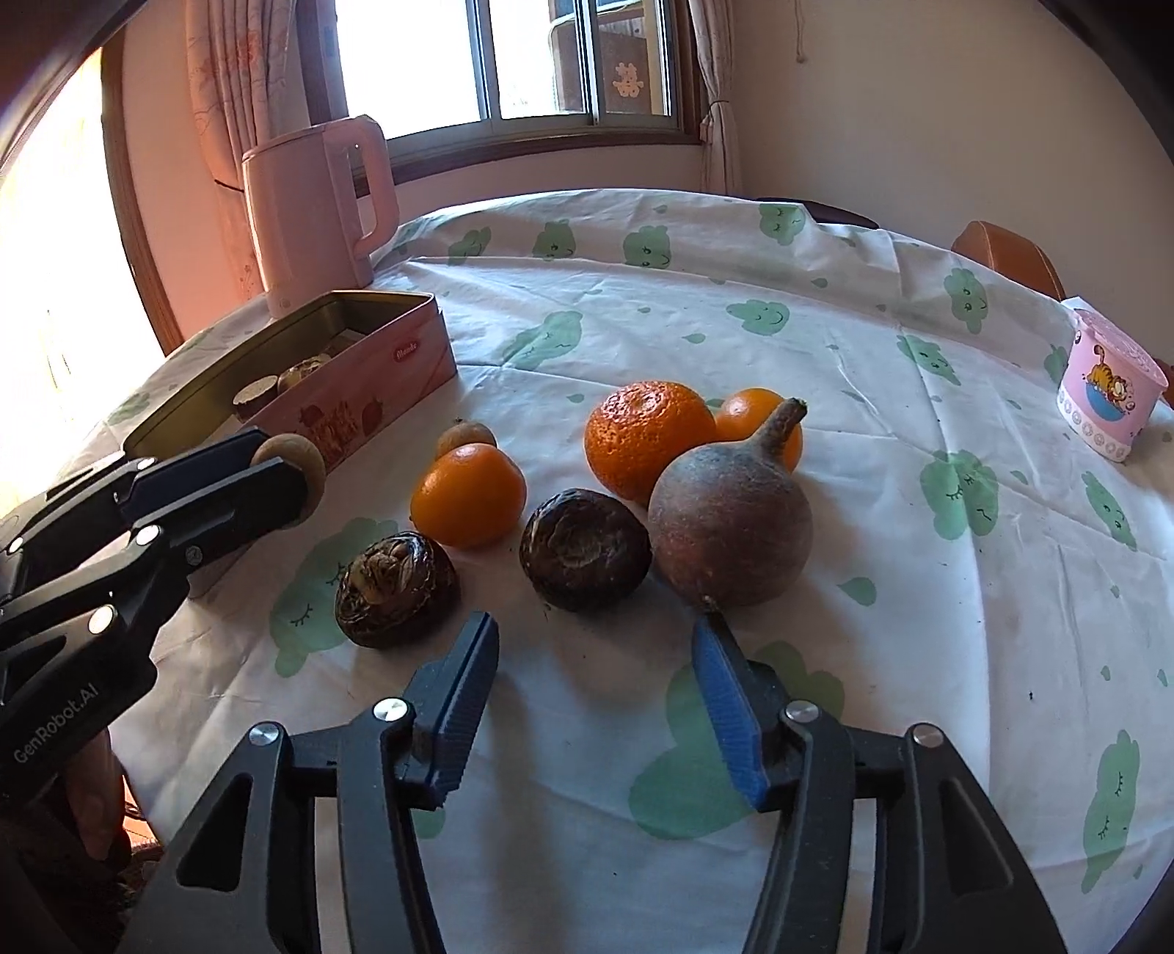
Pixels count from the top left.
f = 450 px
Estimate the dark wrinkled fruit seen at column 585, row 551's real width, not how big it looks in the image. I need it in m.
The width of the dark wrinkled fruit seen at column 585, row 551 is 0.03 m.

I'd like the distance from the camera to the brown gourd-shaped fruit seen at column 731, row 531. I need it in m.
The picture puts the brown gourd-shaped fruit seen at column 731, row 531 at a depth of 0.11 m.

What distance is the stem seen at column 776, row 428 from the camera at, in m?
The distance from the camera to the stem seen at column 776, row 428 comes out to 0.12 m.

